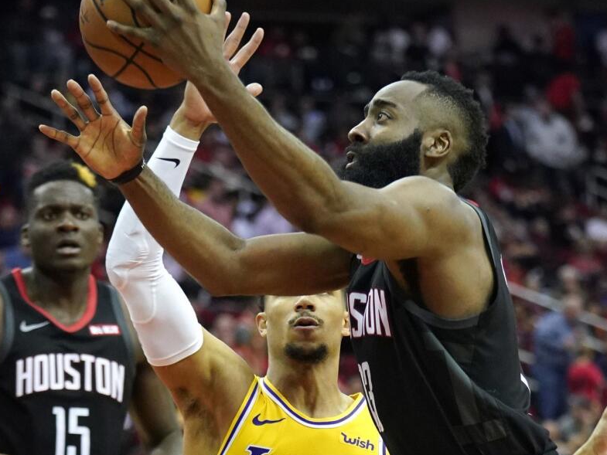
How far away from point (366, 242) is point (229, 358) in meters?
3.09

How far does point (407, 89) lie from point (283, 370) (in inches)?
96.8

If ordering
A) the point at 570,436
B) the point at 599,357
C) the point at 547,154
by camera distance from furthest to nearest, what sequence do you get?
the point at 547,154 > the point at 599,357 > the point at 570,436

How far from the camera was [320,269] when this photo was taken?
7.50m

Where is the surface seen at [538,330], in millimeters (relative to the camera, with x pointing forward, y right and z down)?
(26725, 2436, 1066)

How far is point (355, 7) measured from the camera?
4765 cm

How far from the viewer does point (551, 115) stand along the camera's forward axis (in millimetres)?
39712

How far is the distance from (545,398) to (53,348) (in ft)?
52.3

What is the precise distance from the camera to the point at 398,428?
23.2ft

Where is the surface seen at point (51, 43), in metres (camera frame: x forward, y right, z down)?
(35.00, -3.43, -2.50)

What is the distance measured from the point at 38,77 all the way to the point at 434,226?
91.3 feet

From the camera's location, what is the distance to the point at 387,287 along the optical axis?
700 centimetres

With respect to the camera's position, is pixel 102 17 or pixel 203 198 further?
pixel 203 198

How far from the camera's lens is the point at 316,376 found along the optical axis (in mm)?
9697

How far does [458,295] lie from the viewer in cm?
680

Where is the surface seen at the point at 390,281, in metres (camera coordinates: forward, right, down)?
(6.97, 0.23, 0.15)

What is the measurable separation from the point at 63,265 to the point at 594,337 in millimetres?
19477

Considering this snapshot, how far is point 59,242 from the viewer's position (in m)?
10.7

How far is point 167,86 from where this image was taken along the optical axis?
7.42 m

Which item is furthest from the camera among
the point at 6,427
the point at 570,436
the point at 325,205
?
the point at 570,436

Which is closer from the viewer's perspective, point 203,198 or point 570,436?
point 570,436

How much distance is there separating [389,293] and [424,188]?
0.40m

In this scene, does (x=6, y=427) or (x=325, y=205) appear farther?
(x=6, y=427)
